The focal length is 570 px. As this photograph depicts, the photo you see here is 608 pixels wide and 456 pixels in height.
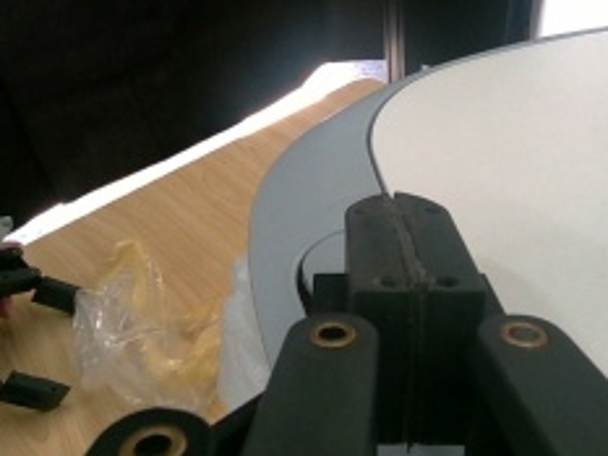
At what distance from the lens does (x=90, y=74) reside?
1.25m

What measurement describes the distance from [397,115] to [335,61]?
5.125 ft

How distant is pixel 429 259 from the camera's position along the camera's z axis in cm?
8.6

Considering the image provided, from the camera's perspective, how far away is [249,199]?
56.8cm

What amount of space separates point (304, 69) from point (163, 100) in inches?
17.16

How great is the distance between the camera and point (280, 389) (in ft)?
0.21

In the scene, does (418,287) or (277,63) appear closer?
(418,287)

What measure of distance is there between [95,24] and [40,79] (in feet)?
0.53

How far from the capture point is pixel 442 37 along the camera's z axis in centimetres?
153.0

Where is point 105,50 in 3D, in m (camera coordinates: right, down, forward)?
(-0.426, -0.385, 1.242)

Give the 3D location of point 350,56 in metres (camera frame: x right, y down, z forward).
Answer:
(0.142, -0.513, 1.666)

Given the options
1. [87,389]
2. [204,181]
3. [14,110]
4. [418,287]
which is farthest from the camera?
[14,110]

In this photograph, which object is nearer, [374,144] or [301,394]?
[301,394]

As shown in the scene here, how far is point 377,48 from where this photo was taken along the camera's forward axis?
66.08 inches

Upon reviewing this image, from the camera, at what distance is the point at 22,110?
1.21 metres

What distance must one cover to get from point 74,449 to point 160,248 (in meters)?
0.19

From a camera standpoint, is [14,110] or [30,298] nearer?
[30,298]

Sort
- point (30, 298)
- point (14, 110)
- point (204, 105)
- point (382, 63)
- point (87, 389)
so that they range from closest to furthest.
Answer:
point (87, 389) < point (30, 298) < point (14, 110) < point (204, 105) < point (382, 63)

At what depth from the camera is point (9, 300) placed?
448mm

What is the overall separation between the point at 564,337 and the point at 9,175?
1.36 metres

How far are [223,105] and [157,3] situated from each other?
313mm

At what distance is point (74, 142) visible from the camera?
1304 millimetres

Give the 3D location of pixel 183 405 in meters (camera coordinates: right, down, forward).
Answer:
(-0.079, 0.118, 0.386)
